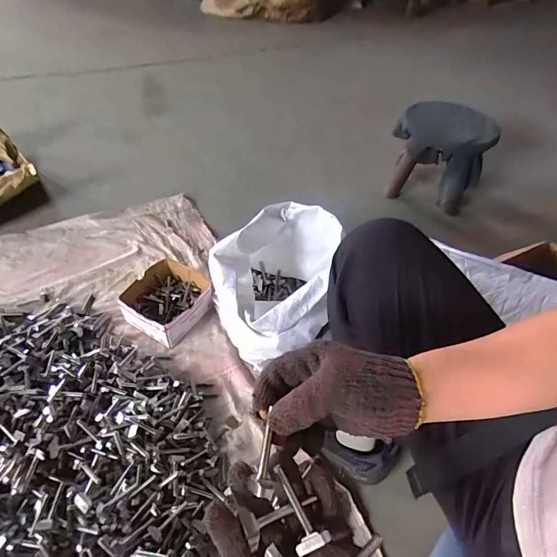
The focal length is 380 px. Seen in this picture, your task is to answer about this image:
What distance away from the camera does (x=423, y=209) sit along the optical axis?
120.7 centimetres

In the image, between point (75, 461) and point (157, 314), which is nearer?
point (75, 461)

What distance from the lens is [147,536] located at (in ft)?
1.781

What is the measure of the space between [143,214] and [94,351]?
1.476ft

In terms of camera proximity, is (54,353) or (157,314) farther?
(157,314)

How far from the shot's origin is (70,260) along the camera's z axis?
93.9 cm

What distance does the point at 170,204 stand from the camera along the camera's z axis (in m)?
1.098

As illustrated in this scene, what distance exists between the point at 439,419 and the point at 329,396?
105 millimetres

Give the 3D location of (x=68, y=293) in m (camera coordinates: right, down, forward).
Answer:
(-0.481, 0.035, 0.875)

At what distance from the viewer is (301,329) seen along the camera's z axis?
2.411 ft

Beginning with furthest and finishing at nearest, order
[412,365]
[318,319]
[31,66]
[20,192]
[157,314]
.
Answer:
[31,66] → [20,192] → [157,314] → [318,319] → [412,365]

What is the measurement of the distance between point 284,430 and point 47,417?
1.686 feet

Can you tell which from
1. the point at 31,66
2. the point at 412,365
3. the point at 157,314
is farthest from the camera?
the point at 31,66

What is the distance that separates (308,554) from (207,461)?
405 mm

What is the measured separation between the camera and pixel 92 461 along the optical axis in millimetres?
603

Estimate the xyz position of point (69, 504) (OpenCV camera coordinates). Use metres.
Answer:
(-0.299, 0.323, 0.547)

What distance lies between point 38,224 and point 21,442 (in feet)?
2.258

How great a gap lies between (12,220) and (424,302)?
1095mm

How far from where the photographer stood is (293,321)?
61.7 cm

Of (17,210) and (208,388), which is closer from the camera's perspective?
(208,388)

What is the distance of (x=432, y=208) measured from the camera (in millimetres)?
1211

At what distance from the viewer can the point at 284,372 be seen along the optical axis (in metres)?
0.309

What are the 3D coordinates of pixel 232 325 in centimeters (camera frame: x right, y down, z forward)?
(-9.5, 9.6, 78.2)
